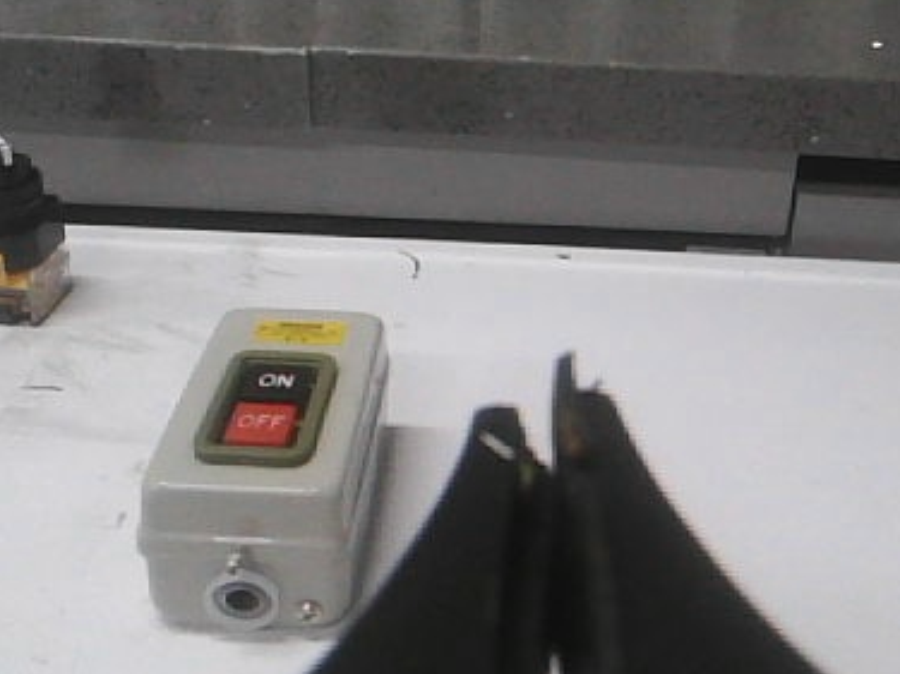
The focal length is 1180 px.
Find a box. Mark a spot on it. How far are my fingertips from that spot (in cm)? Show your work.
Where the fingertips would meet: pixel (556, 492), depth: about 11.7 cm
Box: pixel (265, 466), depth: about 32.5 cm
Ahead = object depth - fingertip depth = 32.5 - 11.7 = 20.8 cm
Right of the fingertips: about -7.4 cm
Down from the fingertips: about 5.0 cm
Straight-line distance = sqrt(ahead^2 + right^2 + down^2) = sqrt(20.8^2 + (-7.4)^2 + 5.0^2) = 22.6 cm
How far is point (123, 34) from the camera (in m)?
0.524
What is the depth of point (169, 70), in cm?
52.1
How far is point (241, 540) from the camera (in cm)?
32.1
